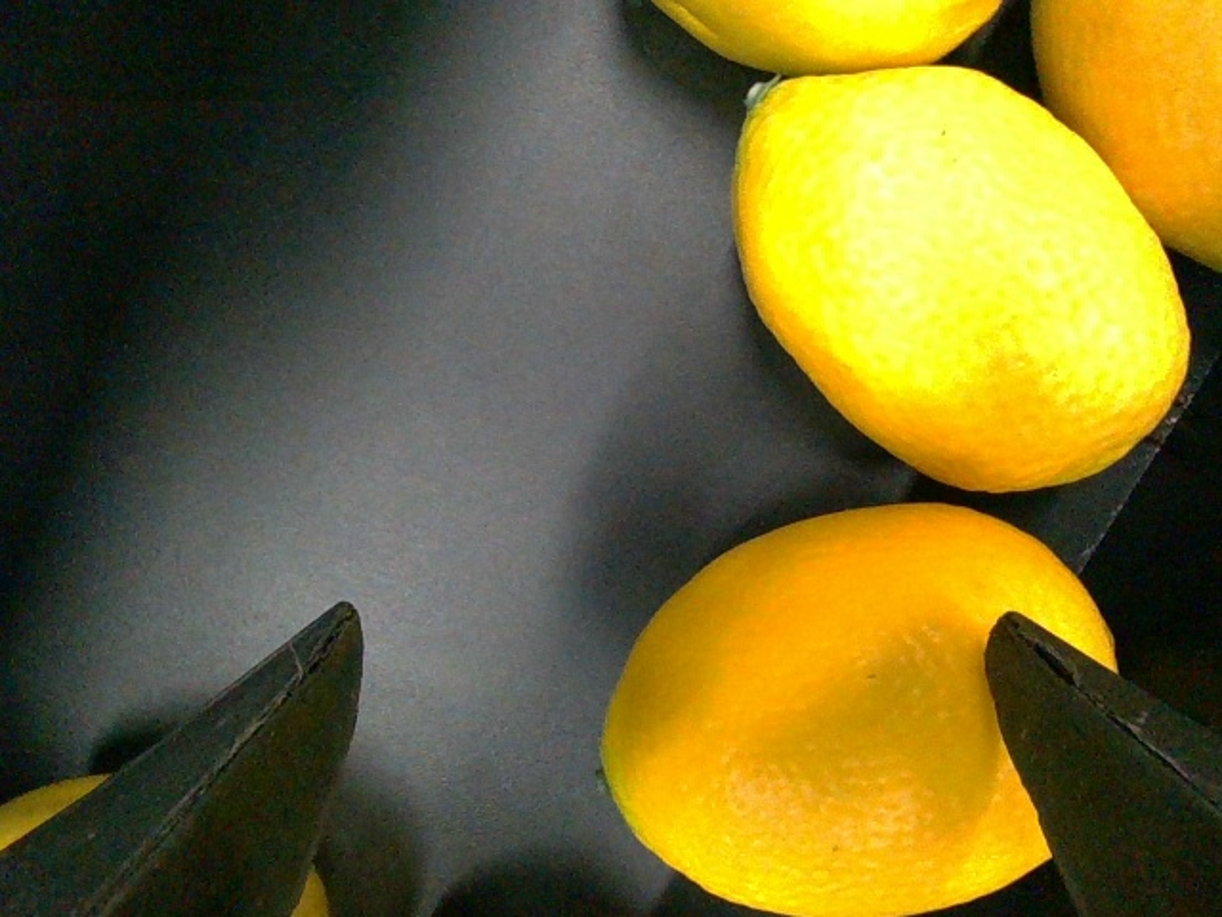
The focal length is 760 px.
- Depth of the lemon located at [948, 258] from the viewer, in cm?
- About 10.4 centimetres.
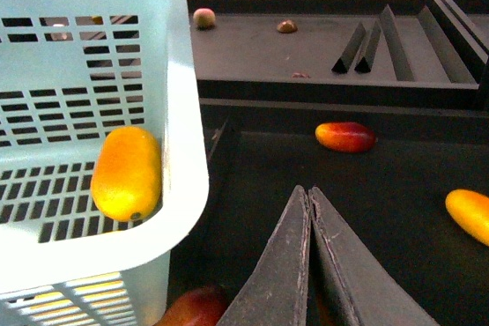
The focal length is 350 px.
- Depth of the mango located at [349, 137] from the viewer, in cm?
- About 72.0 centimetres.
